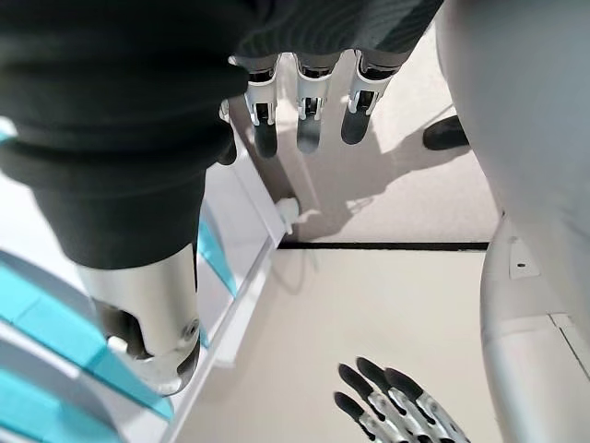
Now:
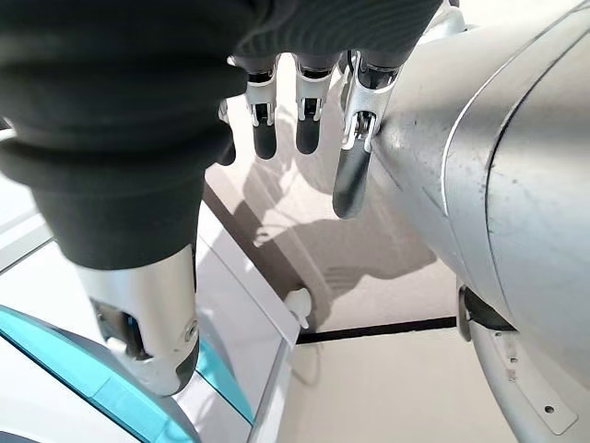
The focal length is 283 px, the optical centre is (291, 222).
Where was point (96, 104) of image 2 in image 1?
on the gripper
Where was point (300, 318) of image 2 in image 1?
[286, 223]
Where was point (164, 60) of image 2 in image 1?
on the gripper
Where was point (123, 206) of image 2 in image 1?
on the gripper
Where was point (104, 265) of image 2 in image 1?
on the gripper
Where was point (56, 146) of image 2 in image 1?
on the gripper
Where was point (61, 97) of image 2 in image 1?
on the gripper
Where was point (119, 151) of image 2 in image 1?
on the gripper
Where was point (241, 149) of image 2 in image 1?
hidden
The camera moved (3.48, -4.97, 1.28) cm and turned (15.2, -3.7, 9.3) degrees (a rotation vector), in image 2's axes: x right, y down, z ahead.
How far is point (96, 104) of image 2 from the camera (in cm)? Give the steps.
Same point in image 1: it moves with the camera, so can't triangulate
Depth by eye ≈ 4.2 cm
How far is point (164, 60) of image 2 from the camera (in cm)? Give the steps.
Same point in image 1: it moves with the camera, so can't triangulate
Depth by eye ≈ 4.3 cm
